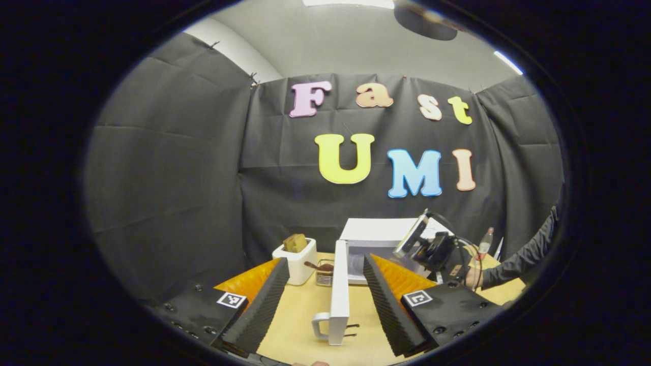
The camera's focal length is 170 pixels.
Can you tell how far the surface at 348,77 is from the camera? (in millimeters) 971 mm
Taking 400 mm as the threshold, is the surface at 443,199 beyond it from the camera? Yes
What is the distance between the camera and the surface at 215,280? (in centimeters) 62 cm
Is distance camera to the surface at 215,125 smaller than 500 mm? No
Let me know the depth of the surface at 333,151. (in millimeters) 951 mm
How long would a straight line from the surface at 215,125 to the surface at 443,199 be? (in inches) 59 in
